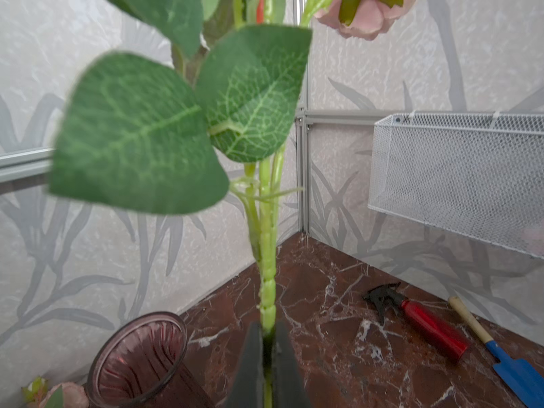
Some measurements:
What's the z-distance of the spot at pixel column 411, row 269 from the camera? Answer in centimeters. 61.8 cm.
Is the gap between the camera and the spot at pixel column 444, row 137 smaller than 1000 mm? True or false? True.
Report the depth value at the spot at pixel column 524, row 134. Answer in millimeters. 360 mm.
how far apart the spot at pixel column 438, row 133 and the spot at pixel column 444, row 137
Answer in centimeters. 1.4 cm.
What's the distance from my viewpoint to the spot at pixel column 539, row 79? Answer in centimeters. 36.7 cm.
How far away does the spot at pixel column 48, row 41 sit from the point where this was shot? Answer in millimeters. 319 mm.
